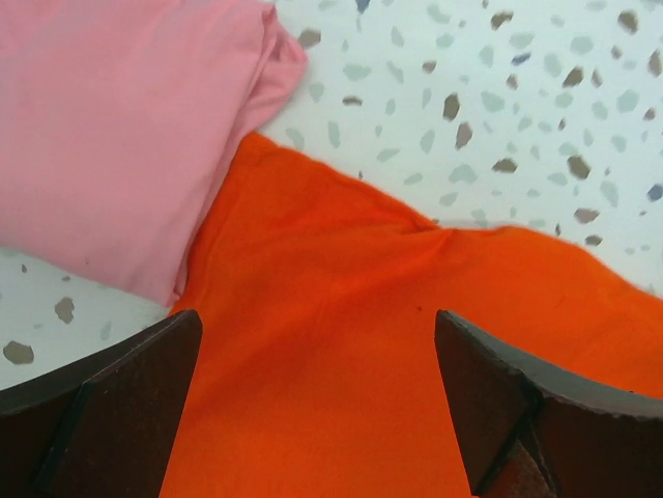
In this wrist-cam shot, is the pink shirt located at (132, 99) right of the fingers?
No.

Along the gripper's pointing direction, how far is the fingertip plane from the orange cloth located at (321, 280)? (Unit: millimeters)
Estimated 95 mm.

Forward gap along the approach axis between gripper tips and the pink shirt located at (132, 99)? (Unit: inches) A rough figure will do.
6 in forward.

